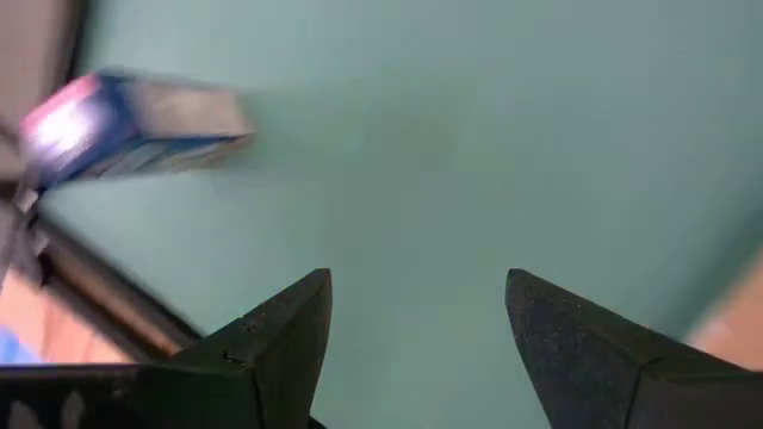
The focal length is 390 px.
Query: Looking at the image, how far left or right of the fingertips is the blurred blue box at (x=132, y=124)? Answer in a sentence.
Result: The TCP must translate sideways to align with the blurred blue box at (x=132, y=124), by 16.2 cm left.
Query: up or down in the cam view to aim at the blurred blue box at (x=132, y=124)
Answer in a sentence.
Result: To face the blurred blue box at (x=132, y=124) head-on, the arm should shift in its camera frame up.
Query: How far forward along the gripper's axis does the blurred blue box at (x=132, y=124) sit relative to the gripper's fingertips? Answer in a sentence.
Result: For the fingertips to be even with the blurred blue box at (x=132, y=124), the arm must advance 13.8 cm.
